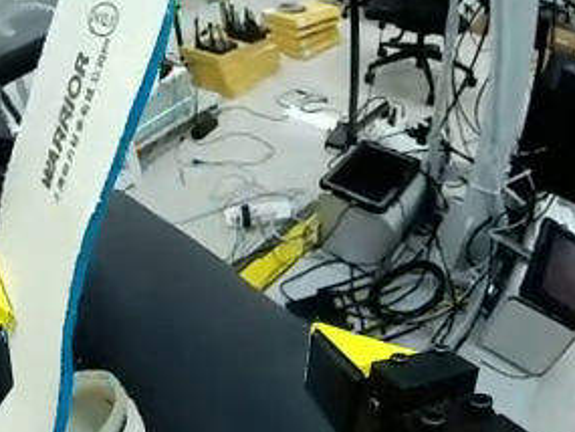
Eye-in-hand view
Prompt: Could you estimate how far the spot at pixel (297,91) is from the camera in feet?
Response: 7.5

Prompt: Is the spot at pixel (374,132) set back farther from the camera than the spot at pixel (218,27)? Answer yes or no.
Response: No.

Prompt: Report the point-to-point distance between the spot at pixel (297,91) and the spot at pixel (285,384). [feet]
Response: 7.1

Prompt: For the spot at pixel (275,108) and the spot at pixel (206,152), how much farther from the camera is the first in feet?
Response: 1.0

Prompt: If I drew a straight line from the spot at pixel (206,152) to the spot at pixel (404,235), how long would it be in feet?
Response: 3.4

